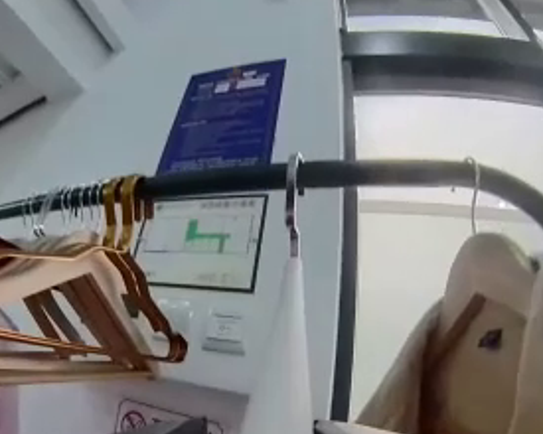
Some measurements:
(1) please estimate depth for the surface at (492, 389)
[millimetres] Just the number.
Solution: 154
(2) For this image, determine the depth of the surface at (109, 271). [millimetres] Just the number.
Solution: 295
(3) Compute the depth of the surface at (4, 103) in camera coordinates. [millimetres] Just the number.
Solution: 1331
